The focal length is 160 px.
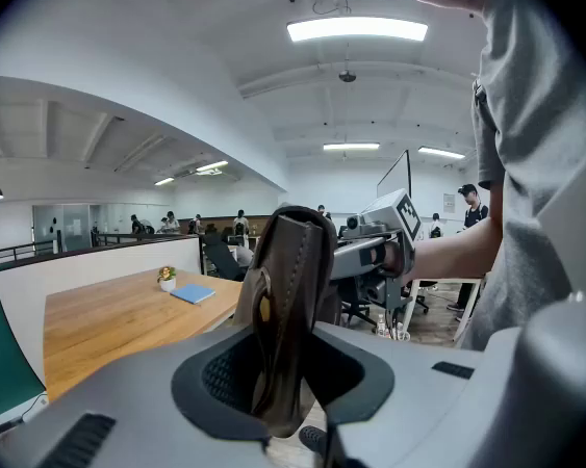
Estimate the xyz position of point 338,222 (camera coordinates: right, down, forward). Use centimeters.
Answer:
(127.7, -33.8, 433.1)

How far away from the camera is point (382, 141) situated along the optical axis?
11.449 feet

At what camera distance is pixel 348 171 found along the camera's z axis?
14.096ft

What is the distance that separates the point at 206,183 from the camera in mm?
5337

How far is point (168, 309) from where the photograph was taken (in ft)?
1.701

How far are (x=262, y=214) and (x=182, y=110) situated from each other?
3.855 m

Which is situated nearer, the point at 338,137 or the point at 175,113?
the point at 175,113

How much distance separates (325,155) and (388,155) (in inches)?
72.35

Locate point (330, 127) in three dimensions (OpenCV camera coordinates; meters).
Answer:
(0.898, -2.461, 3.246)

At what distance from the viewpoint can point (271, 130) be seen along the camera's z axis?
131.20 inches

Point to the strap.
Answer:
(287, 310)

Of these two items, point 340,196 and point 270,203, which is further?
point 270,203

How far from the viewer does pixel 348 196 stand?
430.2cm

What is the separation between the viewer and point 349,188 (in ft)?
14.083

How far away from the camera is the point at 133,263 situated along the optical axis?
34.06 inches

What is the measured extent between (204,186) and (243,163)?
156.21 inches

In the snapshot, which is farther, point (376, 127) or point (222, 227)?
point (222, 227)

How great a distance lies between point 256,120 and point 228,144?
1.200 m
